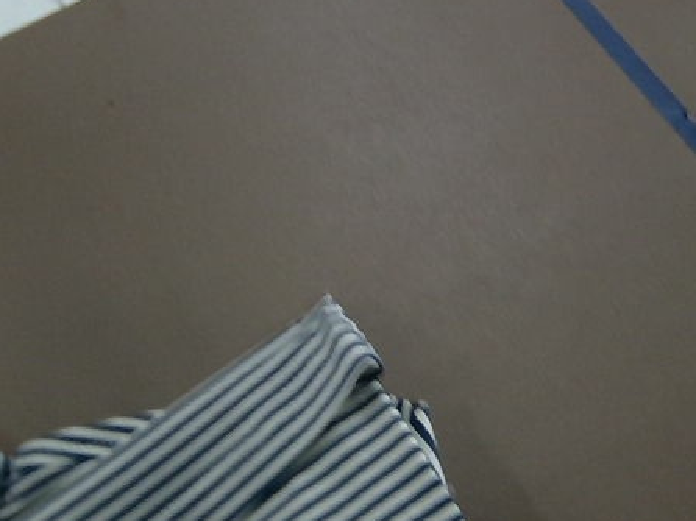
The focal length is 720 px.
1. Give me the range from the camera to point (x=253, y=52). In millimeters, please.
349 mm
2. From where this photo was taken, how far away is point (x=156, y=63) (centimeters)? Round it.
36 cm
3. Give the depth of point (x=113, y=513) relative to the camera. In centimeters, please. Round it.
26 cm
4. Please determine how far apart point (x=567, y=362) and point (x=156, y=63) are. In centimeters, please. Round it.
24 cm
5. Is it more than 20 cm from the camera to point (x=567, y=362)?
yes
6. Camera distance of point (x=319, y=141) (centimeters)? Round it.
32 cm
